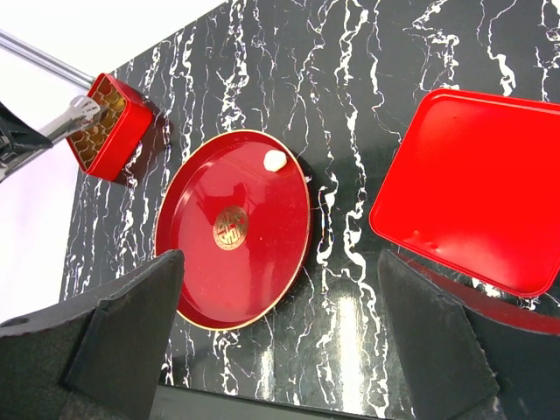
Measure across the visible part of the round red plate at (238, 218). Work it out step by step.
True span ≈ 29.7 cm
Edge pixels: (201, 326), (265, 135)
Span in pixels = sqrt((265 - 201)^2 + (326 - 135)^2) = 201 px
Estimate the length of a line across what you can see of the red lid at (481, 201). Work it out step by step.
True span ≈ 18.9 cm
Edge pixels: (453, 268), (524, 100)
Span in pixels = sqrt((524 - 453)^2 + (268 - 100)^2) = 182 px
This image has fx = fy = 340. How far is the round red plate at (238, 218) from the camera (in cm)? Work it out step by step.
Distance from the camera = focal length * true span / span in pixels = 340 * 29.7 / 201 = 50.2 cm
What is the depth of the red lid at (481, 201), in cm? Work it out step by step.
Distance from the camera = focal length * true span / span in pixels = 340 * 18.9 / 182 = 35.3 cm
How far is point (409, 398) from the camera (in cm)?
35.4
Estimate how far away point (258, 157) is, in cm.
52.9
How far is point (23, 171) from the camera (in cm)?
79.0
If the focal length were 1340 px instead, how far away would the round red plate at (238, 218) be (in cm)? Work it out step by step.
Distance from the camera = focal length * true span / span in pixels = 1340 * 29.7 / 201 = 198.0 cm
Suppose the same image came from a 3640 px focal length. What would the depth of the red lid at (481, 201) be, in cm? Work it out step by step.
Distance from the camera = focal length * true span / span in pixels = 3640 * 18.9 / 182 = 378.0 cm
